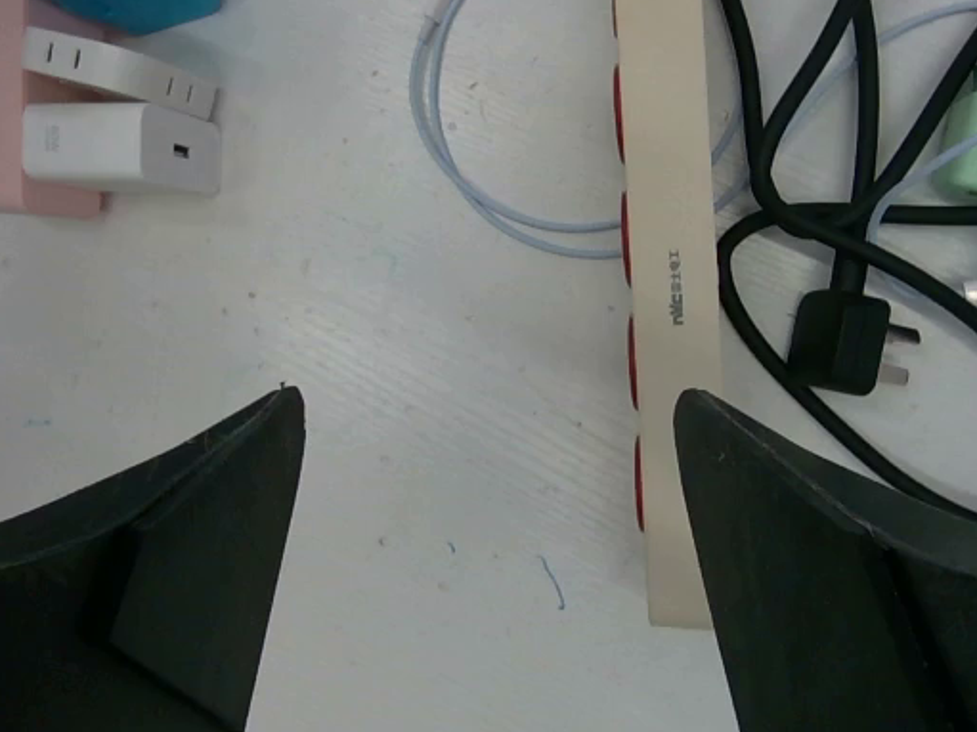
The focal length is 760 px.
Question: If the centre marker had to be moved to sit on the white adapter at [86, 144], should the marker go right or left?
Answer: left

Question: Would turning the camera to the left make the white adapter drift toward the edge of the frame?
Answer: no

